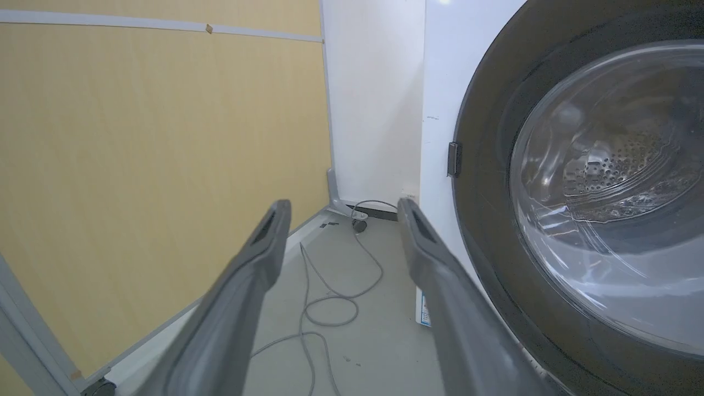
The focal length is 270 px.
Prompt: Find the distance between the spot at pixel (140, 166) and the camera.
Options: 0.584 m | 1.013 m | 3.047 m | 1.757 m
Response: 0.584 m

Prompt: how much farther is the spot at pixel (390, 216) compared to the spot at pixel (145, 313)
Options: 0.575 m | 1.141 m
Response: 0.575 m

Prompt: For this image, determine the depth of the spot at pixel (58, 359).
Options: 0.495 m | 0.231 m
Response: 0.495 m

